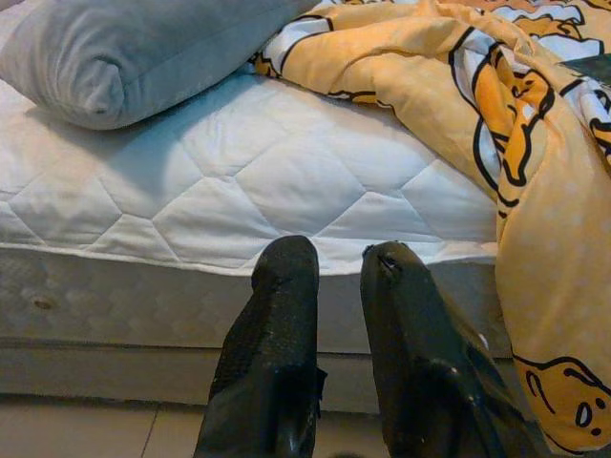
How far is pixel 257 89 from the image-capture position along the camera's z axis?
0.523 metres

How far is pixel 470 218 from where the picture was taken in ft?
1.292

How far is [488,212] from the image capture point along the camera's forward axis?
387 mm

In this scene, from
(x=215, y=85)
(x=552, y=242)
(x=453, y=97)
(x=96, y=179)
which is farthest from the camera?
(x=215, y=85)

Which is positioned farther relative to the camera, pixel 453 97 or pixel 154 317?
pixel 154 317

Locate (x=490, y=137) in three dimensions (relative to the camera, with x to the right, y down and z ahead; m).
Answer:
(0.178, -0.091, 0.375)

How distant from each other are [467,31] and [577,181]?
18.7 cm

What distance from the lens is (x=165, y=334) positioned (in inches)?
22.91

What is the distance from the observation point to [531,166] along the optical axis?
1.142 ft

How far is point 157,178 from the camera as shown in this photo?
1.446ft

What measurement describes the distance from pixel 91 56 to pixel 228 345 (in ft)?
1.319

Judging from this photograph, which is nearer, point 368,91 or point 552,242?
point 552,242

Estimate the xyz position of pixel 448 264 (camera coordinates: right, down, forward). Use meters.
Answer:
(0.150, 0.035, 0.411)

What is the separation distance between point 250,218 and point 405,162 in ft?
0.574

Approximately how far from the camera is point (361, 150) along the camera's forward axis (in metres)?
0.421

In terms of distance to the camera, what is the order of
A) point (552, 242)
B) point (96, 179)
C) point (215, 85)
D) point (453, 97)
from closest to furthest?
point (552, 242) → point (453, 97) → point (96, 179) → point (215, 85)

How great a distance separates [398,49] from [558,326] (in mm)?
321

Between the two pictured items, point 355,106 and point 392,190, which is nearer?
point 392,190

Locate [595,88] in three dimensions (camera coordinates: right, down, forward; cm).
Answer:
(27.7, -13.8, 37.1)

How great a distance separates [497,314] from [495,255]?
0.111m

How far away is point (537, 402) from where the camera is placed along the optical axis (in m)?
0.429

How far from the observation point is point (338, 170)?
416 mm

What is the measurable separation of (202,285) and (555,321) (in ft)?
1.258
